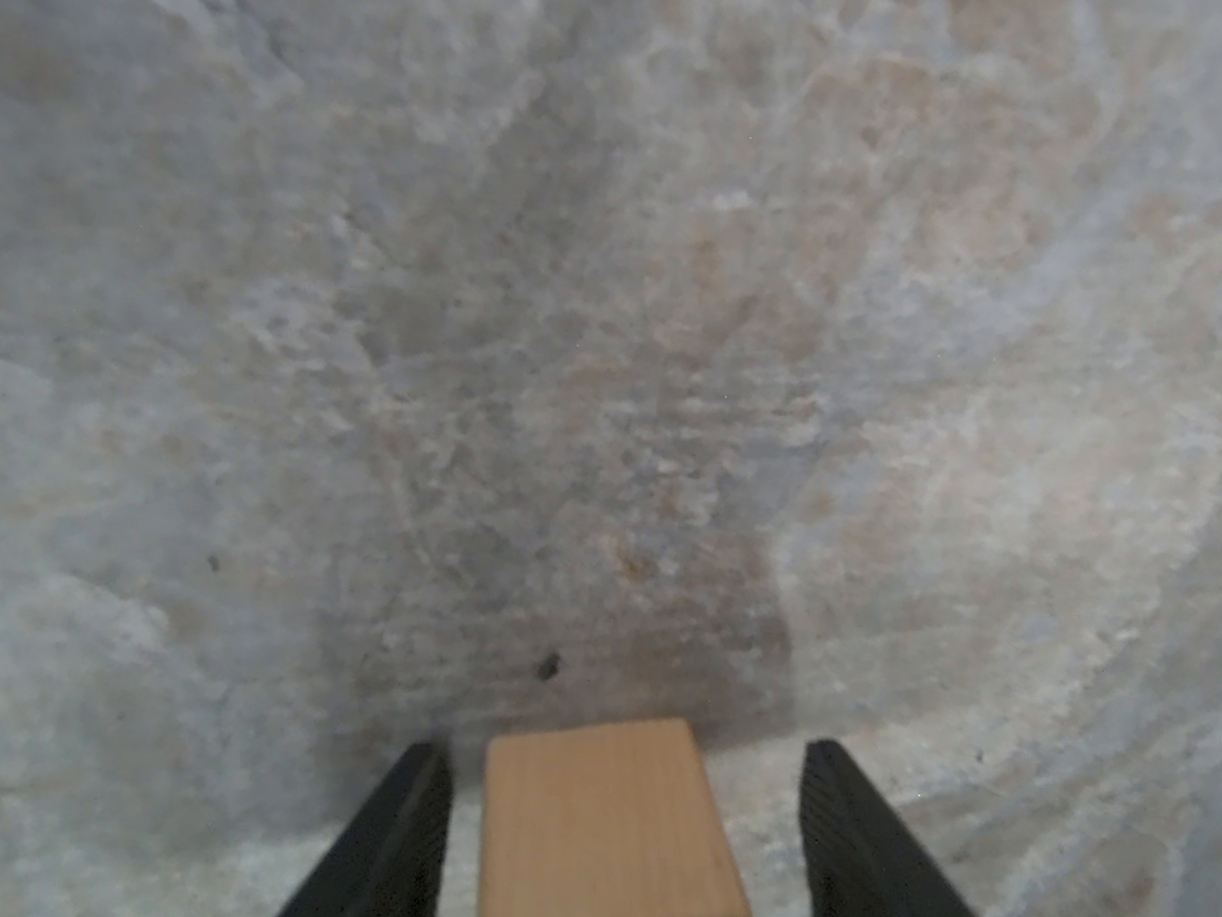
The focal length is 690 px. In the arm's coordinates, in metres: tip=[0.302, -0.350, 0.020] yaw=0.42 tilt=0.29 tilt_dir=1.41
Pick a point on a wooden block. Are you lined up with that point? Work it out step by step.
Wooden block: at (612, 884)
Going straight down, the gripper lands at: (628, 767)
Gap right in the image ~ -0.005 m
Gap up in the image ~ 0.002 m
Image right, in the arm's axes = (cos(yaw), sin(yaw)) = (cos(0.42), sin(0.42)) = (0.913, 0.408)
Image up, in the arm's axes = (-sin(yaw), cos(yaw)) = (-0.408, 0.913)
Move = gap right * image right + gap up * image up = -0.005 * (0.913, 0.408) + 0.002 * (-0.408, 0.913) = (-0.005, 0.000) m
New position = tip + move = (0.302, -0.350) + (-0.005, 0.000) = (0.297, -0.350) m
Distance to move = sqrt((-0.005)**2 + 0.000**2) = 0.005 m
Lined up (within 0.02 m)? 0.005 < 0.02, so yes
